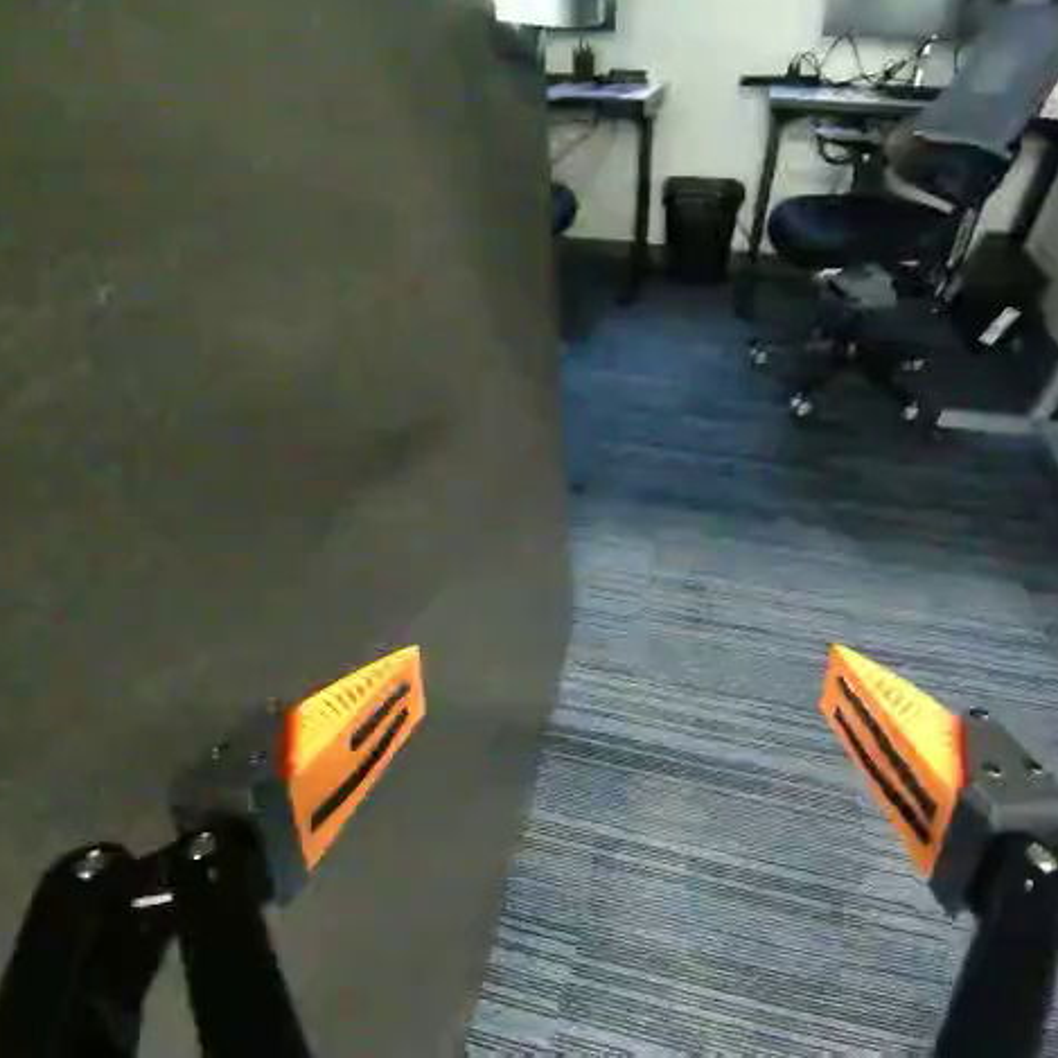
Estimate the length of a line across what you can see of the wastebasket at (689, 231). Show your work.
Actual size: about 29.9 cm
Opposite edges: (666, 231), (732, 231)
Apparent size = 732 - 666 = 66 px
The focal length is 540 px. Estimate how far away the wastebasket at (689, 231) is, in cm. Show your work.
Depth = focal length * actual size / apparent size = 540 * 29.9 / 66 = 244.6 cm
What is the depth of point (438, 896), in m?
0.531
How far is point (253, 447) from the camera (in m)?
0.235
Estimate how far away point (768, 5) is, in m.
2.054
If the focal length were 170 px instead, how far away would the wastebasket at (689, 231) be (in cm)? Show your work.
Depth = focal length * actual size / apparent size = 170 * 29.9 / 66 = 77.0 cm
